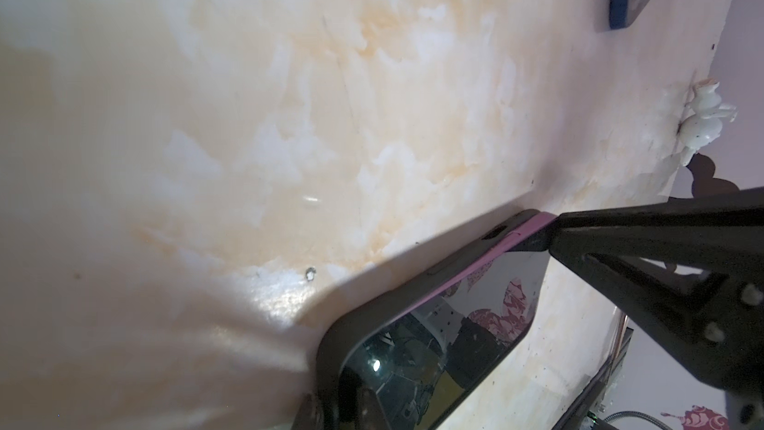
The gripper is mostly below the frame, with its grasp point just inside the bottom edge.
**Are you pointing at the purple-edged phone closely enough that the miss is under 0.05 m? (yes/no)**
Yes.

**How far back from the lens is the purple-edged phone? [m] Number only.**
0.11

